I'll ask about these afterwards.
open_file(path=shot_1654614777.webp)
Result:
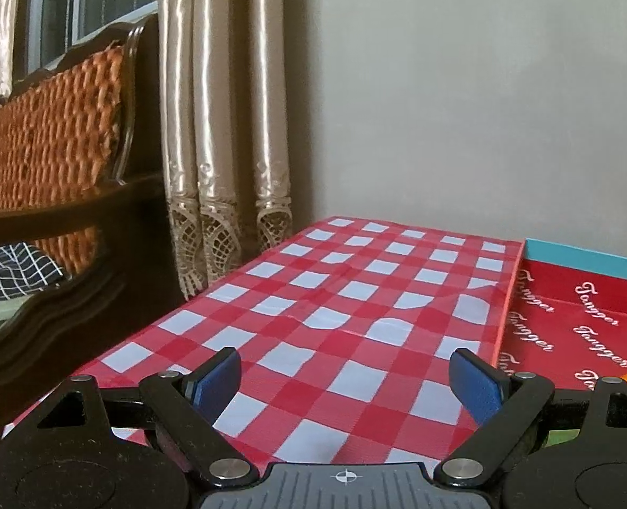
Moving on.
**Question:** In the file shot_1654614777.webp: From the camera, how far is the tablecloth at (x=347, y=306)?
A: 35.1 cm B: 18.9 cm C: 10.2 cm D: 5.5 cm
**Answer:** A

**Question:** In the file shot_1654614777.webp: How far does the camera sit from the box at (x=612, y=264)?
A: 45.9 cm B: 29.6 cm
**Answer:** B

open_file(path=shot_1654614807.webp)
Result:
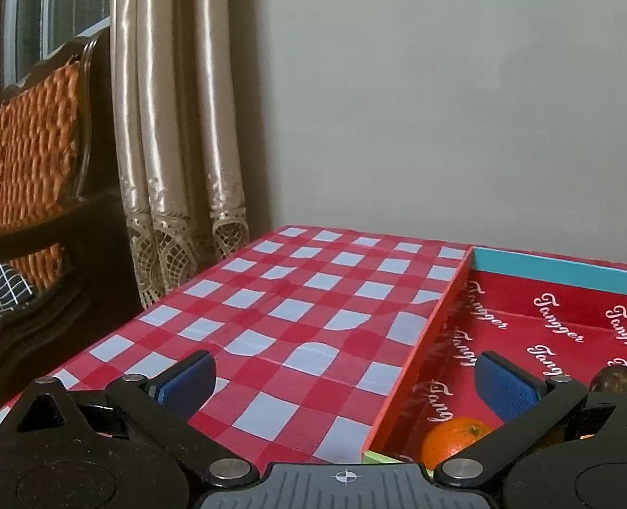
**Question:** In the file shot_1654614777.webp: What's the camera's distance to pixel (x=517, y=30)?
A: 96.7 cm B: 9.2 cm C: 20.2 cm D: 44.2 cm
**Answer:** D

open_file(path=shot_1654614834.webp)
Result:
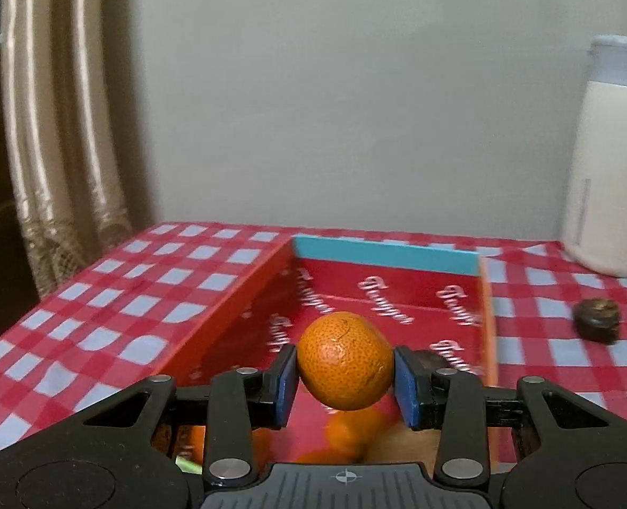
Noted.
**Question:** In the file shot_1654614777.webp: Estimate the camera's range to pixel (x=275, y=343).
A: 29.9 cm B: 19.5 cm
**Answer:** A

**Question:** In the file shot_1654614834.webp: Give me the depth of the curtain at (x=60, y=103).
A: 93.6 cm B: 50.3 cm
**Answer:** B

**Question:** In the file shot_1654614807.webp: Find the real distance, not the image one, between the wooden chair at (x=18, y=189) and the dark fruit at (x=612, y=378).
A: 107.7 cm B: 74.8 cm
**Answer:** A

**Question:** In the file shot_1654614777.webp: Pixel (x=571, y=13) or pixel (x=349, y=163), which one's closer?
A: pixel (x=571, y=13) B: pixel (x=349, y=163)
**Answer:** A

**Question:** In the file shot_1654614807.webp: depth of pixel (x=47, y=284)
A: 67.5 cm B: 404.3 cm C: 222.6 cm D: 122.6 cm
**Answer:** A

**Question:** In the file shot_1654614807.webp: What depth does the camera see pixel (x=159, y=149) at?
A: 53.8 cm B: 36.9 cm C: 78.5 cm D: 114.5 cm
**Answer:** A

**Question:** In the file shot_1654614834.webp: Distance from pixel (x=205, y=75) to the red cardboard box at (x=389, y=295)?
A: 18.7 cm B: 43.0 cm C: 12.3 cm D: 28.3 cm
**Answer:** B

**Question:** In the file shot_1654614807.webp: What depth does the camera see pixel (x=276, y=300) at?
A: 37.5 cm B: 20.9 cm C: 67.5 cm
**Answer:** A

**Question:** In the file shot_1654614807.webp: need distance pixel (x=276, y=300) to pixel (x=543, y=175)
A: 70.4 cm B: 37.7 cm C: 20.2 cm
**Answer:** B

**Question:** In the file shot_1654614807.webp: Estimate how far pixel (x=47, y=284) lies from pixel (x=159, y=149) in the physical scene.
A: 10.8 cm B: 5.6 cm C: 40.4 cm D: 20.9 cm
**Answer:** C

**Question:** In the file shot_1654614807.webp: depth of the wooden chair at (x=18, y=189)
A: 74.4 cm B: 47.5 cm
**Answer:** A

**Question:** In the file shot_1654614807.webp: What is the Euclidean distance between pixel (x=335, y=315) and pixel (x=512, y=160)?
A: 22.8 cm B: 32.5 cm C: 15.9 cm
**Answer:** B

